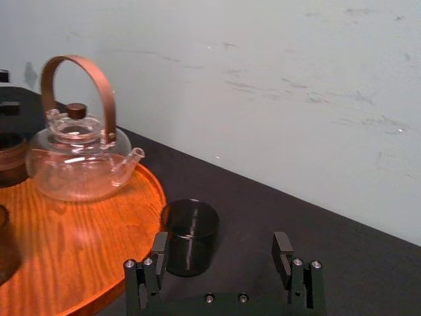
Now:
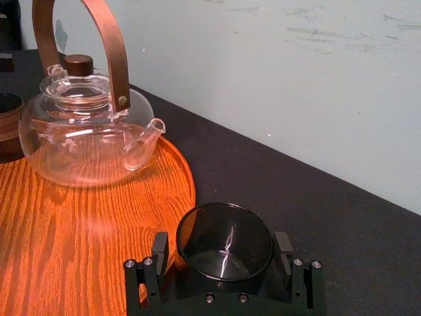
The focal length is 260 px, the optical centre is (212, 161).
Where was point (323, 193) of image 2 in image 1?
[257, 196]
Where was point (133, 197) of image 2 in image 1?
[119, 206]
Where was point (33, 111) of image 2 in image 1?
[39, 144]
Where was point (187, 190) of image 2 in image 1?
[159, 199]
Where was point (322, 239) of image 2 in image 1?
[255, 225]
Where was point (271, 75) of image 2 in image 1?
[216, 113]
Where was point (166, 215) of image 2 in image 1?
[145, 217]
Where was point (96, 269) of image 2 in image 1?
[100, 253]
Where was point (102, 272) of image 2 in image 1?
[105, 255]
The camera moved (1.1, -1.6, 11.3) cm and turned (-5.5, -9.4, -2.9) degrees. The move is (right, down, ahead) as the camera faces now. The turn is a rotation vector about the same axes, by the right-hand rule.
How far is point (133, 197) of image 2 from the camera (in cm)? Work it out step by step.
Match in image 1: (119, 206)
Lens distortion: small
With the camera's turn undone = (119, 206) rotated by (5.5, 9.4, 2.9) degrees = (164, 176)
Disparity in x = 164 - 133 = 31 px
Pixels from centre = 164 - 212 = -48 px
Depth = (focal length × move right - pixels from centre × move ahead) / disparity = (260 × 1.1 - (-48) × 11.3) / 31 = (286 - (-542.4)) / 31 = 828.4 / 31 = 26.7 cm
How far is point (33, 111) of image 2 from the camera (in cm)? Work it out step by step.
Match in image 1: (39, 144)
Lens distortion: small
With the camera's turn undone = (39, 144) rotated by (5.5, 9.4, 2.9) degrees = (95, 114)
Disparity in x = 95 - 33 = 62 px
Pixels from centre = 95 - 212 = -117 px
Depth = (focal length × move right - pixels from centre × move ahead) / disparity = (260 × 1.1 - (-117) × 11.3) / 62 = (286 - (-1322.1)) / 62 = 1608.1 / 62 = 25.9 cm
